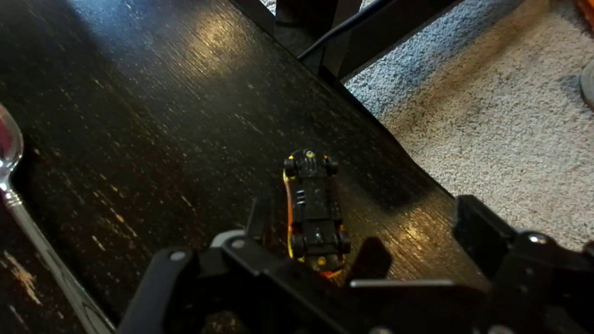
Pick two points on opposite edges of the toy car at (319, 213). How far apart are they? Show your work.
Physical size ~ 2.8 cm
Opposite edges: (288, 215), (340, 212)
Size in the image = sqrt((340 - 288)**2 + (215 - 212)**2) = 52 px
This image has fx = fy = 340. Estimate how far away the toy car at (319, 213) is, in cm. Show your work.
Distance = focal length * physical size / size in the image = 340 * 2.8 / 52 = 18.3 cm
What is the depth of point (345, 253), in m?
0.175
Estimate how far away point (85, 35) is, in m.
0.226
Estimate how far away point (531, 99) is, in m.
0.777
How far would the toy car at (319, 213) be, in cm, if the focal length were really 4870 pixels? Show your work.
Distance = focal length * physical size / size in the image = 4870 * 2.8 / 52 = 262.2 cm
